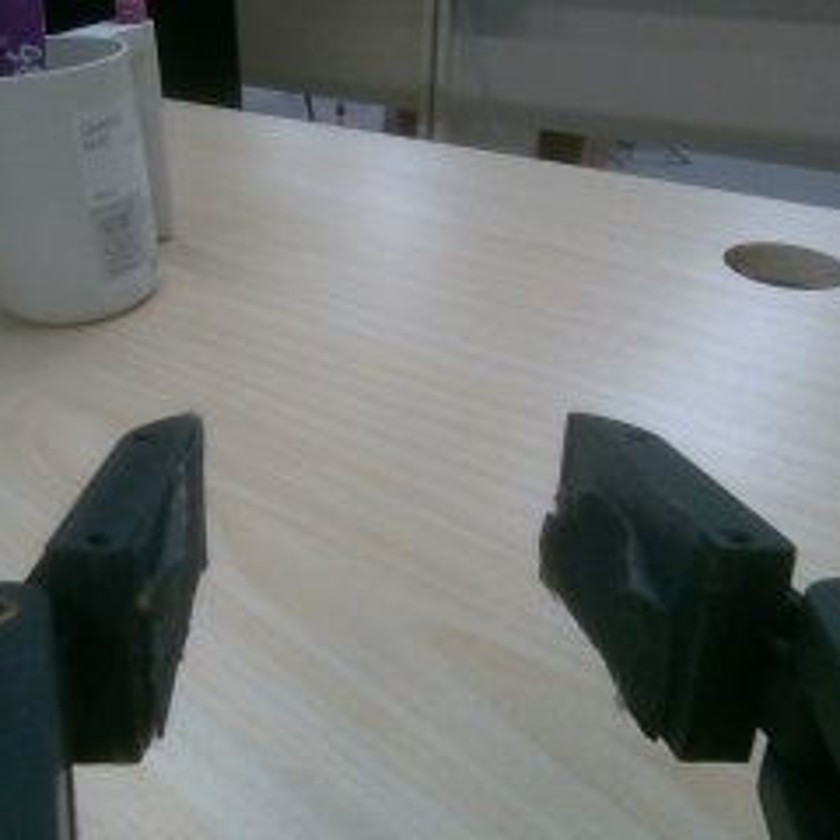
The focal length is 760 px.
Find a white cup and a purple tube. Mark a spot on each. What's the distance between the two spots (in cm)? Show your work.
White cup: pixel (40, 131), depth ≈ 26.1 cm
Purple tube: pixel (8, 43), depth ≈ 27.6 cm
Difference in the image plane ≈ 4.1 cm
Depth difference = 27.6 − 26.1 = 1.5 cm
Total distance = √(difference in the image plane² + depth difference²) = √(4.1² + 1.5²) = 4.4 cm
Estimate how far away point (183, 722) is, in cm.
16.5
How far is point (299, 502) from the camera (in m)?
0.221
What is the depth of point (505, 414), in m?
0.251
